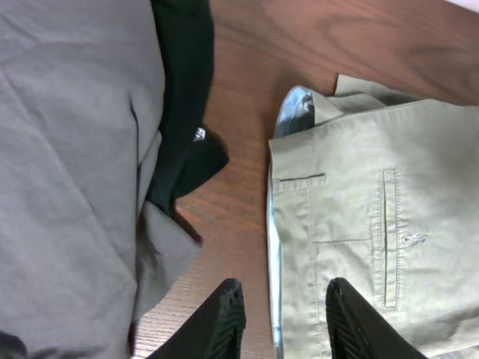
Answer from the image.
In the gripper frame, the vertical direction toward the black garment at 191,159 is down.
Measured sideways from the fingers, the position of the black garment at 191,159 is 8.9 centimetres to the left.
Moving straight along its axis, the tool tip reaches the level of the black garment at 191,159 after 21.2 centimetres.
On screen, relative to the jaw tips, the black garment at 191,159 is higher.
